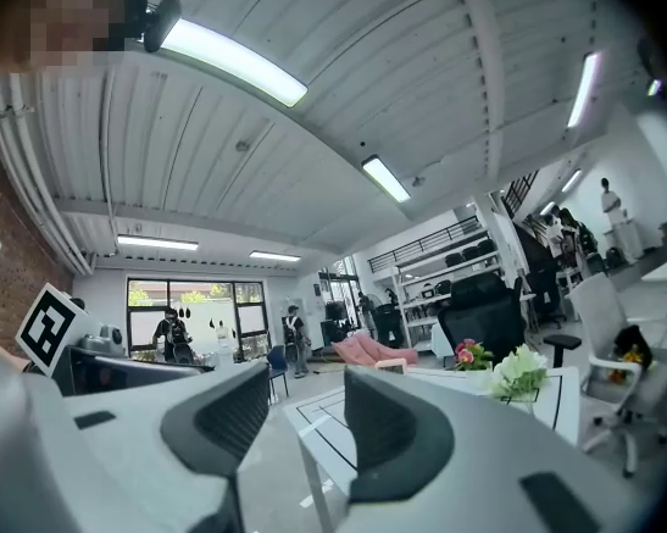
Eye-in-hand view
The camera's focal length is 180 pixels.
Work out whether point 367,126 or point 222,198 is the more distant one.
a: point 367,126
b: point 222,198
b
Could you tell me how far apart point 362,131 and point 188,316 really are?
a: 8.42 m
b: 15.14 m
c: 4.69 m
c
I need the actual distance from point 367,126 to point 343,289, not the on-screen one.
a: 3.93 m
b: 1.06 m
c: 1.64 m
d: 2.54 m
a
